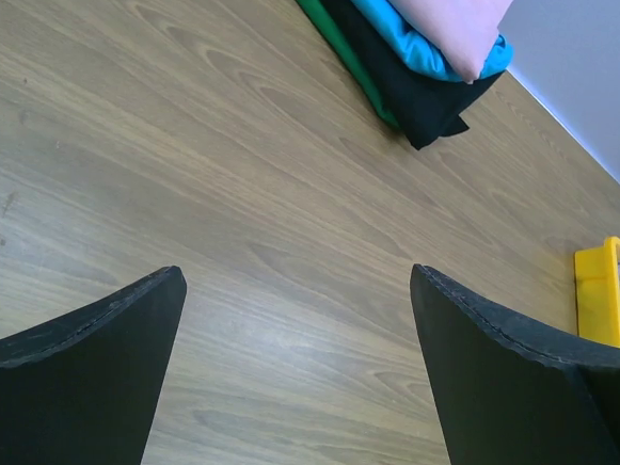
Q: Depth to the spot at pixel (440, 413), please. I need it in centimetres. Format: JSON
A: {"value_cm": 12.4}
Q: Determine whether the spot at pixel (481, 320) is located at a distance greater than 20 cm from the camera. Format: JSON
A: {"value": false}
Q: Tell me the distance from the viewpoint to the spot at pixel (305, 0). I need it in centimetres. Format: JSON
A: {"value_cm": 42.6}
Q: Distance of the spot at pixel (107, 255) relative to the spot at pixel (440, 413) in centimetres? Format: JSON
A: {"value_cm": 25.0}
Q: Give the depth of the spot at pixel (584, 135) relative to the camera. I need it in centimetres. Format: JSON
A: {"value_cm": 74.1}
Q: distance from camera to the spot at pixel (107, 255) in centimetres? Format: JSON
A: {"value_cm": 29.2}
